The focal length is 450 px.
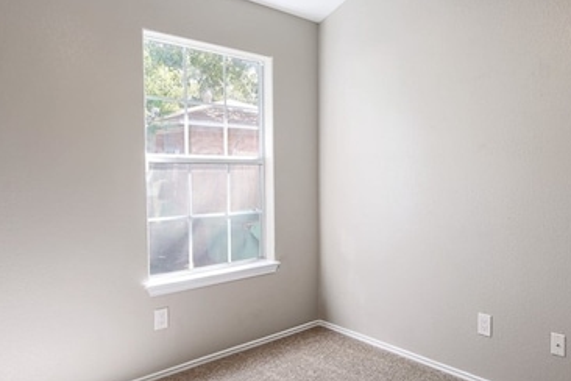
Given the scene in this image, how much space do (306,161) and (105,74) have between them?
57.6 inches

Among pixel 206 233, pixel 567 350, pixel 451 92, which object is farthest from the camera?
pixel 206 233

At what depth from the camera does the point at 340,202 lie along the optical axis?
3.29 m

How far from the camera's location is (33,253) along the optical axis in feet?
7.77

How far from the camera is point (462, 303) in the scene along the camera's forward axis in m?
2.52

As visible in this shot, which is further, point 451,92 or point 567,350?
point 451,92

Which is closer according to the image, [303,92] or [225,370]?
[225,370]

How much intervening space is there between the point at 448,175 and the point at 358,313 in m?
1.25

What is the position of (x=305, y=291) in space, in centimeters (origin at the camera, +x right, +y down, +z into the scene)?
(16, 78, 346)

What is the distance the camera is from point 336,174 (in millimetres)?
3324

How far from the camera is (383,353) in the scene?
294 centimetres

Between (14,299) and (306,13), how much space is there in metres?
2.50

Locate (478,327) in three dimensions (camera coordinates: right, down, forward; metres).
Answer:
(1.11, 0.78, 2.44)

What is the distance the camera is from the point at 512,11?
223 cm

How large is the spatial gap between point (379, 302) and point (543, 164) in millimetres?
1425

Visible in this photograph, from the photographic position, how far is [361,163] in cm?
311

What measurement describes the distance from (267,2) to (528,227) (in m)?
2.20

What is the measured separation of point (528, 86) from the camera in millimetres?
2178

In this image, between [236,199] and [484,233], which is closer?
[484,233]

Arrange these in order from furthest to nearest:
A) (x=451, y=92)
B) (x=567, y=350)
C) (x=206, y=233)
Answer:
(x=206, y=233) → (x=451, y=92) → (x=567, y=350)

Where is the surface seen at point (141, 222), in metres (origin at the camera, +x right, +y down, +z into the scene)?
(-0.80, 0.18, 2.68)

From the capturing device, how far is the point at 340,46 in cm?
324

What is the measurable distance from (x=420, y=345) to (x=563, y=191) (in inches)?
51.9
